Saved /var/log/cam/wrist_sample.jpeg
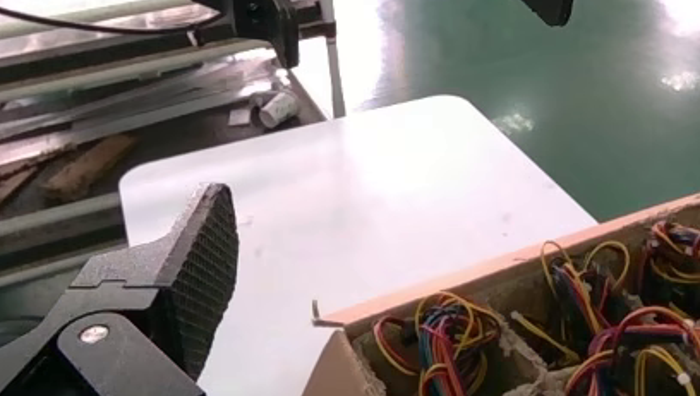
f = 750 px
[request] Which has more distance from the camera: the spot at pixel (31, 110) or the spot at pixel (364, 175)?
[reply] The spot at pixel (31, 110).
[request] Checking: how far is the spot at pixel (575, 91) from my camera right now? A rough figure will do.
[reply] About 2.6 m.
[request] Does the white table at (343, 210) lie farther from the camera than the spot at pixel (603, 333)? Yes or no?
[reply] Yes.
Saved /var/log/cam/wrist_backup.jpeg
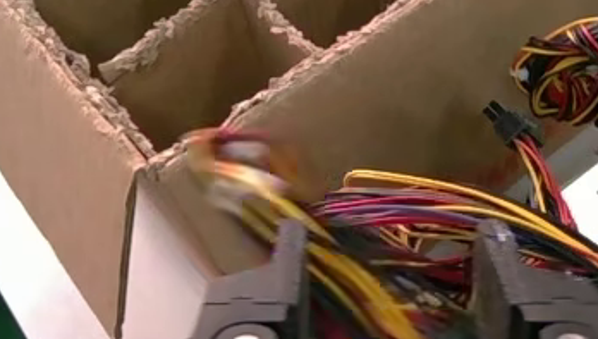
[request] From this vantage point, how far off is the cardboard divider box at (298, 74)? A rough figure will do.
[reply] About 0.3 m.
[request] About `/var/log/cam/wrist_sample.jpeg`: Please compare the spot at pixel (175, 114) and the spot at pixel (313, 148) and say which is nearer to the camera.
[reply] The spot at pixel (313, 148).
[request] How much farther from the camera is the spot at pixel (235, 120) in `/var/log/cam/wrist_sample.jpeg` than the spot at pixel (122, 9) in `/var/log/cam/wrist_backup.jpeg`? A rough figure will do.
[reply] 1.4 m.
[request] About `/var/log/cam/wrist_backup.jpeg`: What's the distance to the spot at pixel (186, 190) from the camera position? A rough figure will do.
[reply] About 0.3 m.
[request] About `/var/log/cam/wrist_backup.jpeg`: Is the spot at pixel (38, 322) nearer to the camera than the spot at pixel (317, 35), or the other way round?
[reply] The spot at pixel (317, 35).
